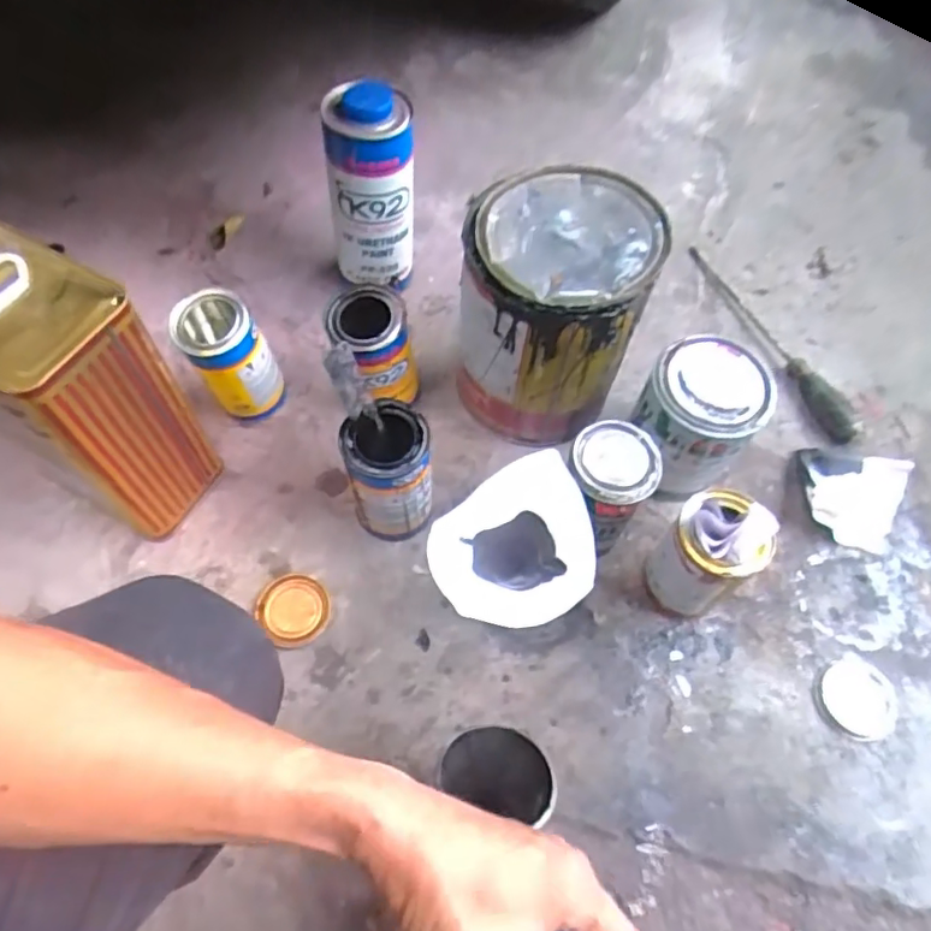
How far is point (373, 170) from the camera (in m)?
0.64
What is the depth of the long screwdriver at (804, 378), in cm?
76.7
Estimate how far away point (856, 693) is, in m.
0.57
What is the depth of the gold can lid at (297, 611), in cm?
60.6
